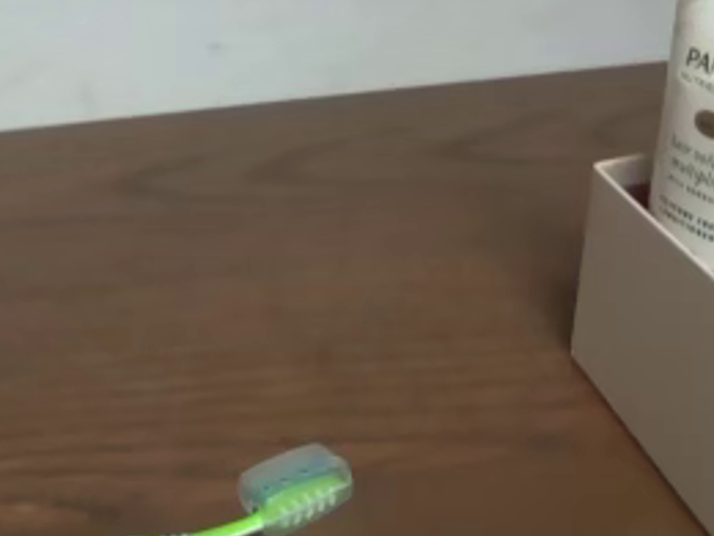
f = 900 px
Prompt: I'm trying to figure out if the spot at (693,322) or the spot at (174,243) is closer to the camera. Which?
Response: The spot at (693,322)

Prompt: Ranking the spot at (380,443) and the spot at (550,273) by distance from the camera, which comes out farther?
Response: The spot at (550,273)

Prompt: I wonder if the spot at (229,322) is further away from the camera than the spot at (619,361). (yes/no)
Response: Yes

